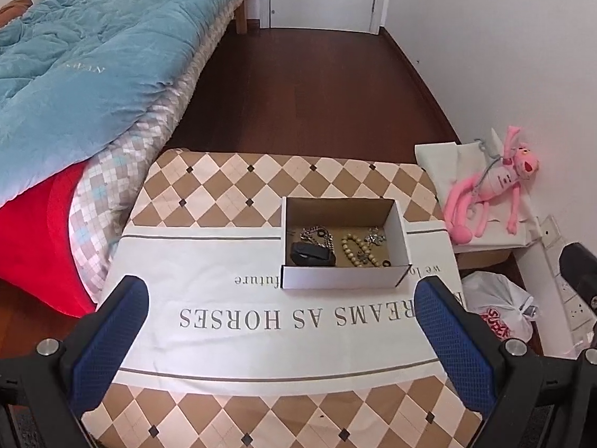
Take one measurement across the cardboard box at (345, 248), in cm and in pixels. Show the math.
Physical size ~ 14.0 cm
Edge pixels: (345, 289), (346, 198)
Size in the image = sqrt((346 - 345)**2 + (289 - 198)**2) = 91 px
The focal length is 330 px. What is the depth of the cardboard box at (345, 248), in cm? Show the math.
Distance from the camera = focal length * physical size / size in the image = 330 * 14.0 / 91 = 50.8 cm
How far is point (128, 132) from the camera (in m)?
0.674
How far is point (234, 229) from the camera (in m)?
0.534
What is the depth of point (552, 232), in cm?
69.8
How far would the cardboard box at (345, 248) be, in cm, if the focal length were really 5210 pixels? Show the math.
Distance from the camera = focal length * physical size / size in the image = 5210 * 14.0 / 91 = 801.5 cm
